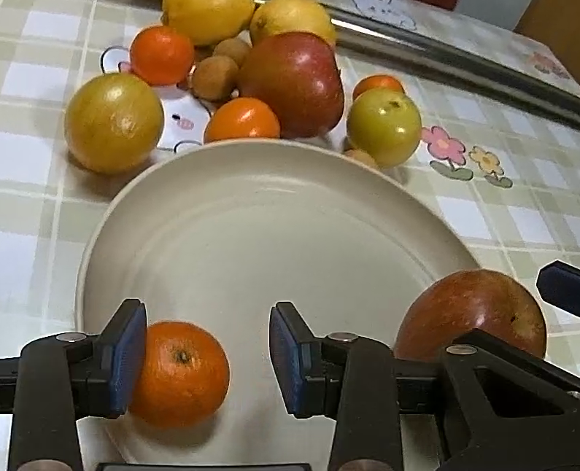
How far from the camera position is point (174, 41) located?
0.967 ft

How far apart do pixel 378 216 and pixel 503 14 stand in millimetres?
1102

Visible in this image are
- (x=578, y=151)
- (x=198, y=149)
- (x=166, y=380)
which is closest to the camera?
(x=166, y=380)

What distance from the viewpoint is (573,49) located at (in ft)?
2.182

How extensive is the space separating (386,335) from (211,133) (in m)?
0.130

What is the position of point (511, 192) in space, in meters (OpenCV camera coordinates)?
(0.165, -0.028, 0.381)

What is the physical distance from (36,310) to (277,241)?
0.115m

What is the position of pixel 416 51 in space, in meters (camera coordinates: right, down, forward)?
(0.108, -0.149, 0.427)

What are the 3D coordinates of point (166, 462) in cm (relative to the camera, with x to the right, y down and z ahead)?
(-4.0, 7.9, 17.3)

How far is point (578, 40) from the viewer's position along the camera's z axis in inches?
25.75

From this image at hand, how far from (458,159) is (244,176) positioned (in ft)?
0.615

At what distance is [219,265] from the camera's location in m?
0.238

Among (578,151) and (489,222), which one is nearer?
(489,222)

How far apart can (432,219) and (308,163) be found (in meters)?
0.071

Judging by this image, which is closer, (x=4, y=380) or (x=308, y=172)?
(x=4, y=380)

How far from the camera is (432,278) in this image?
277mm

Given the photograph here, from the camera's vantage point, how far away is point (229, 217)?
0.254 meters

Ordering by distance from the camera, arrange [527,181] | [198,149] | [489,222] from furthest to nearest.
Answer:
[527,181] > [489,222] > [198,149]

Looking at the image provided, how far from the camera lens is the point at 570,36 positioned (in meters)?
0.661

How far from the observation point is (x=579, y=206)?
0.411 metres

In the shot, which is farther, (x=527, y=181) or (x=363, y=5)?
(x=363, y=5)

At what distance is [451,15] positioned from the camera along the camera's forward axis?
23.47 inches
